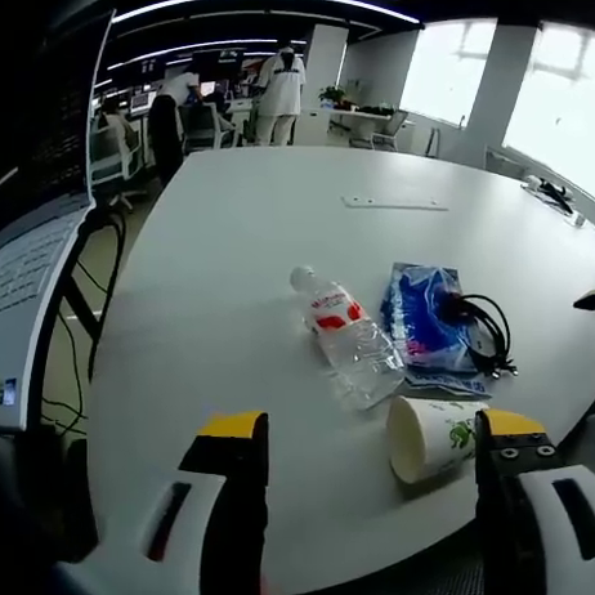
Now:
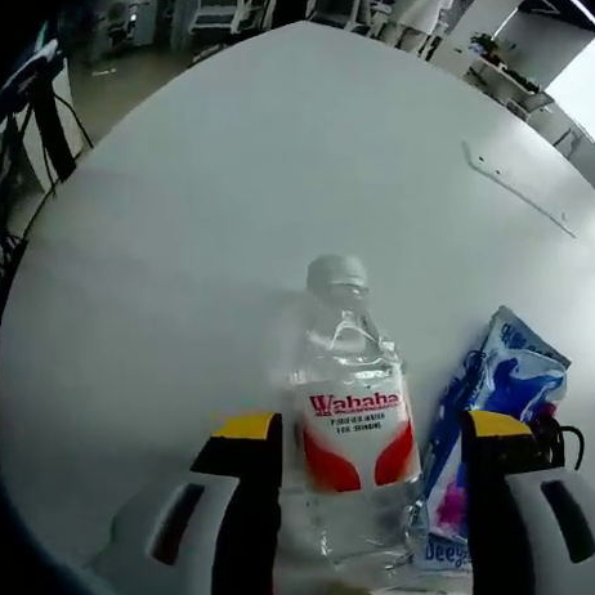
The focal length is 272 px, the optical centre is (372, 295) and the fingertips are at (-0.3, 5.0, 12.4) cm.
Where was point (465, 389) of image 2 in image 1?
[391, 304]
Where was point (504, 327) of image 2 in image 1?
[400, 271]
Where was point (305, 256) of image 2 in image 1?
[280, 281]
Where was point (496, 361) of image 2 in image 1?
[397, 281]
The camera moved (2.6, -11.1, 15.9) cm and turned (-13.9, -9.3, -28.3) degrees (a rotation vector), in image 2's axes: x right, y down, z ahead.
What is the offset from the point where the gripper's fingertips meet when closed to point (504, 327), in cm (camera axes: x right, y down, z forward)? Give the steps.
Same point in image 1: (400, 271)
Lens distortion: large, but it has little effect on this depth
With the camera's turn undone = (400, 271) rotated by (13.9, 9.3, 28.3) degrees = (472, 232)
Disparity in y = 232 − 327 = -95 px
Pixels from centre = 232 − 295 = -63 px
Depth = (focal length × move down − pixels from centre × move ahead) ÷ disparity = (272 × (-11.1) − (-63) × 15.9) ÷ (-95) = (-3019.2 − (-1001.7)) ÷ (-95) = -2017.5 ÷ (-95) = 21.2 cm
Right of the camera ≈ 11.2 cm
Down from the camera ≈ 2.8 cm
Offset = (right, down, depth) − fingertips = (11.2, 2.8, 21.2) − (-0.3, 5.0, 12.4) = (11.5, -2.2, 8.8) cm
Is that point where the fingertips would close? no
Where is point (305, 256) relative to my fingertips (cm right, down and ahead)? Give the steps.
Same point in image 1: (280, 281)
Lens distortion: small
With the camera's turn undone = (280, 281) rotated by (13.9, 9.3, 28.3) degrees = (356, 184)
Disparity in y = 184 − 256 = -72 px
Pixels from centre = 184 − 295 = -111 px
Depth = (focal length × move down − pixels from centre × move ahead) ÷ disparity = (272 × (-11.1) − (-111) × 15.9) ÷ (-72) = (-3019.2 − (-1764.9)) ÷ (-72) = -1254.3 ÷ (-72) = 17.4 cm
Right of the camera = (x − centre x) × depth ÷ focal length = (305 − 372) × 17.4 ÷ 272 = -4.3 cm
Down from the camera = (y − centre y) × depth ÷ focal length = (256 − 295) × 17.4 ÷ 272 = -2.5 cm
Offset = (right, down, depth) − fingertips = (-4.3, -2.5, 17.4) − (-0.3, 5.0, 12.4) = (-4.0, -7.5, 5.0) cm
Is that point where the fingertips would close? no
